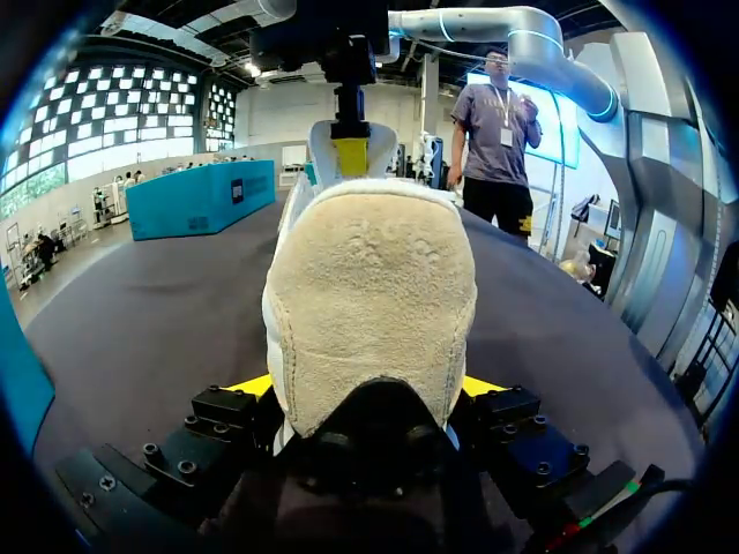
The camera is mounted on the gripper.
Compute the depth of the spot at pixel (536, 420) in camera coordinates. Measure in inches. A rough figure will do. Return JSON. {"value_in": 2}
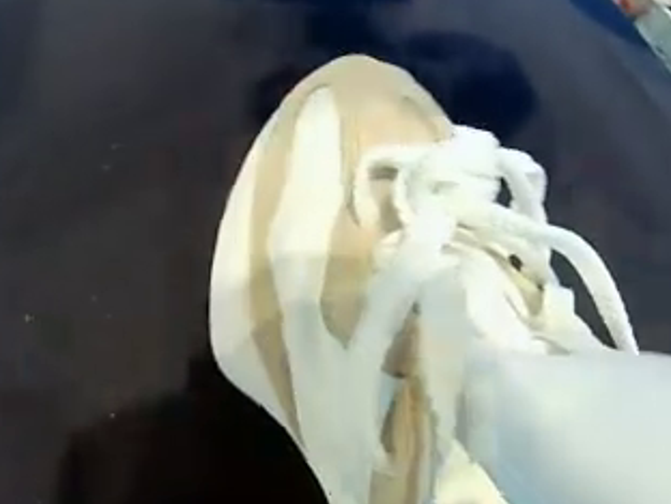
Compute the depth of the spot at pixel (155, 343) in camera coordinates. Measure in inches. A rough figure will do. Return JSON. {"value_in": 8}
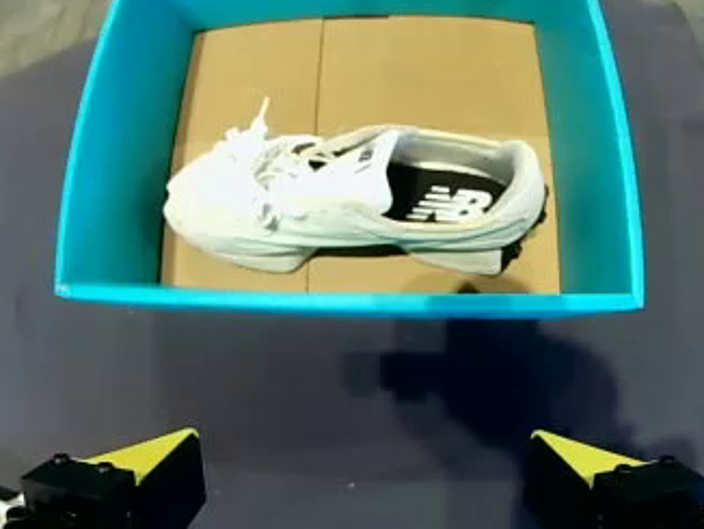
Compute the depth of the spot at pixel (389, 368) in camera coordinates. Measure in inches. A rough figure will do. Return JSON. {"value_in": 14}
